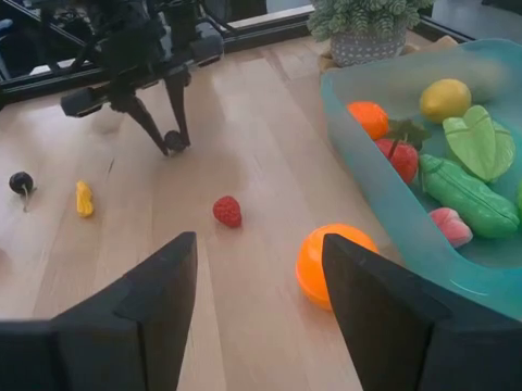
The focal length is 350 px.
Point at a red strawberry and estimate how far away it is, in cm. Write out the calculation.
Pixel: (225, 207)
Endpoints: (227, 196), (227, 226)
Span in the image = 226 - 196 = 30 px
True span ~ 2.7 cm
Distance = focal length * true span / span in the image = 350 * 2.7 / 30 = 31.5 cm
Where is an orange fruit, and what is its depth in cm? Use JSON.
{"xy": [310, 267], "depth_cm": 22.7}
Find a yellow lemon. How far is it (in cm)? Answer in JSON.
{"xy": [445, 98], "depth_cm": 34.0}
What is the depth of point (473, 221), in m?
0.246
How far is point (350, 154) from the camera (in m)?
0.321
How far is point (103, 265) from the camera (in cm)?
29.8
